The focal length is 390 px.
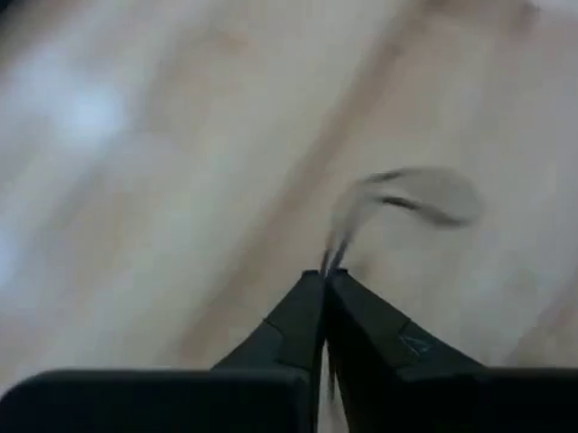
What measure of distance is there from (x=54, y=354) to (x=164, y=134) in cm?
10.8

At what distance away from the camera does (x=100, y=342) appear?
0.159 m

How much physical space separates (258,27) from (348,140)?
0.081 meters

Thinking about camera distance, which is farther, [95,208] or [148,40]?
[148,40]

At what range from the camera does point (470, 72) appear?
165 millimetres

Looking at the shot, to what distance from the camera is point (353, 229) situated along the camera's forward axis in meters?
0.153

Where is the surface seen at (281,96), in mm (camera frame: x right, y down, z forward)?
(-4, -55, 181)

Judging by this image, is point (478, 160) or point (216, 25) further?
point (216, 25)

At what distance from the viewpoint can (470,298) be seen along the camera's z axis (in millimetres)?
137

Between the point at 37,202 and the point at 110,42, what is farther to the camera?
the point at 110,42

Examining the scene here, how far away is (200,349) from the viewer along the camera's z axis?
150mm

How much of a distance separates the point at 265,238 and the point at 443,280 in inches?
2.75

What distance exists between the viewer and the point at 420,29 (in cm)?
17.7

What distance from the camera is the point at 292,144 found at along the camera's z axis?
0.562 ft

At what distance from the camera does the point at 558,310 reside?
0.130m

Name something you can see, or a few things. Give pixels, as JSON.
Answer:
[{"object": "dark rubber band", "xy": [413, 196]}]

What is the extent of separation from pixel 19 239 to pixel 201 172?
0.094 meters

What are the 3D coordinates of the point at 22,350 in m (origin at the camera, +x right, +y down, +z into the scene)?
(-0.114, 0.058, 0.165)
